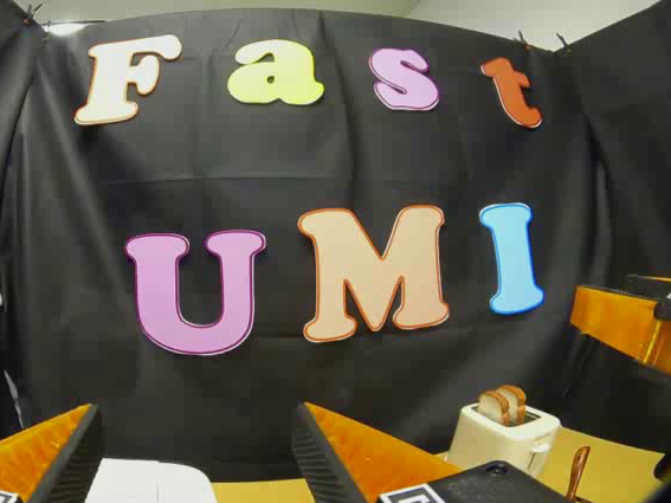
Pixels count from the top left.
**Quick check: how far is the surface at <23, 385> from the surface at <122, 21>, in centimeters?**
118.1

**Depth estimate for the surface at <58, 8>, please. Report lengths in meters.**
0.734

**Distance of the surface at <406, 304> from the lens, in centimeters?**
79.2

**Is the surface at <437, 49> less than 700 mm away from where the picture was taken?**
No

